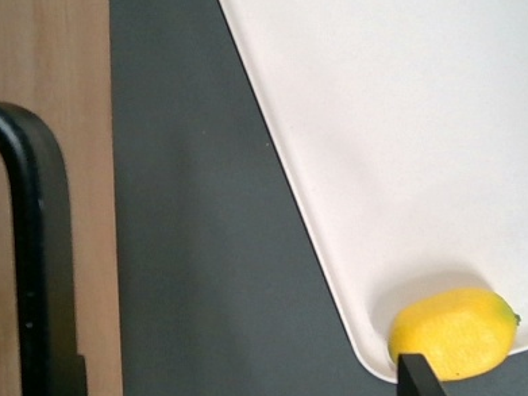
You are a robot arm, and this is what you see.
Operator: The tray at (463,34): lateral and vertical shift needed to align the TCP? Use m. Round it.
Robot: 0.14 right, then 0.13 up
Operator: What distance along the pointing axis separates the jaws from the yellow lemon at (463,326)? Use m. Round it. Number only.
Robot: 0.16
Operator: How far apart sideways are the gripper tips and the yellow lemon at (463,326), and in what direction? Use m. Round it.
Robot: 0.13 right
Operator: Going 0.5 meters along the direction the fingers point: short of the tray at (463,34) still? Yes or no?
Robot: No.
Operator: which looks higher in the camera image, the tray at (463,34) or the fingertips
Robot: The tray at (463,34).
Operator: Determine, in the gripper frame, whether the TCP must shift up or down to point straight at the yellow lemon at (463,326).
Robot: down
